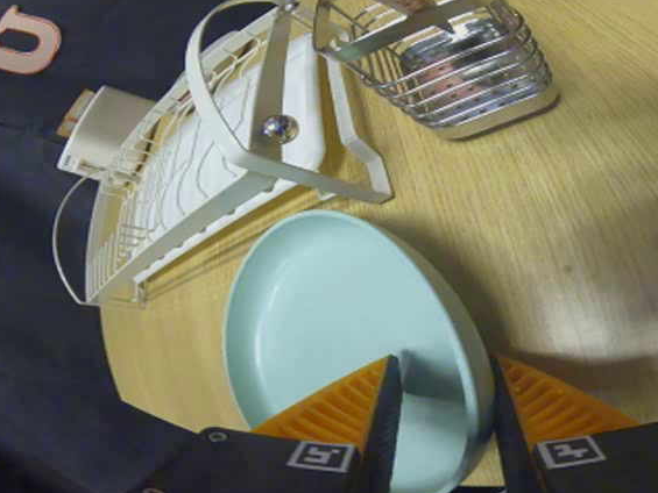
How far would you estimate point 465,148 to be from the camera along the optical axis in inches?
7.87

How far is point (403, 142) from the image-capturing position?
231 mm

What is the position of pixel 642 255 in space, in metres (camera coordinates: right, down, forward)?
(0.136, 0.006, 0.126)

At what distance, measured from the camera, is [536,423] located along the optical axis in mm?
84

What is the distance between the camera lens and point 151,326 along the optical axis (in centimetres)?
45.8

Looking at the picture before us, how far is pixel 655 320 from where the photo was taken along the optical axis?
4.63 inches

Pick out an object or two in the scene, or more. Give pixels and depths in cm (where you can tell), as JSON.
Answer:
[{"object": "dish rack", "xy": [218, 137], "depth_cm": 14.7}, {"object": "wire basket", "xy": [445, 50]}, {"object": "pale blue plate", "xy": [335, 322]}, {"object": "cream-coloured box", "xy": [107, 127]}]

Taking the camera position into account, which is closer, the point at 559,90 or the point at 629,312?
the point at 629,312

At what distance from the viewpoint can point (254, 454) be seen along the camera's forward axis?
7.9 cm

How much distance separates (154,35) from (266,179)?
68.2cm

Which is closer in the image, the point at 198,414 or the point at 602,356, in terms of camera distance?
the point at 602,356

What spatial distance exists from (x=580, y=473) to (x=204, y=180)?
405 millimetres

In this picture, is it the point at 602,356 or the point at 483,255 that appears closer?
the point at 602,356

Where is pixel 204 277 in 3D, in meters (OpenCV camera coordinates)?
(-0.126, 0.035, 0.367)

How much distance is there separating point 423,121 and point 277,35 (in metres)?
0.139

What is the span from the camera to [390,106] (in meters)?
0.246

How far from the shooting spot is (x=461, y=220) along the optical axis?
195mm

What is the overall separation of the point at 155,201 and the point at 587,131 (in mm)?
499
